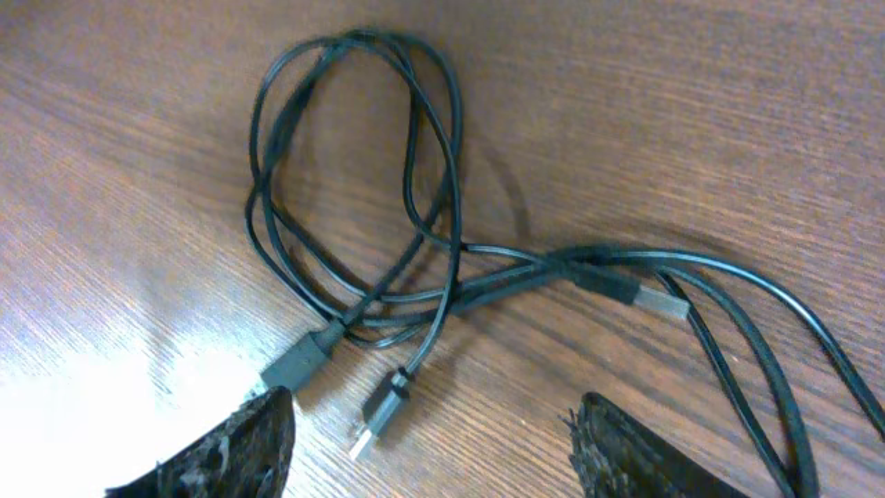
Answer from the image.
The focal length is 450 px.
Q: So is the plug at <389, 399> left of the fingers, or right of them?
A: left
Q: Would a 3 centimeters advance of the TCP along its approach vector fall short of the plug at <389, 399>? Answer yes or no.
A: yes
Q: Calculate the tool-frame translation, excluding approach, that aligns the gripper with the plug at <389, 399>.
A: left 1.6 centimeters, down 3.6 centimeters
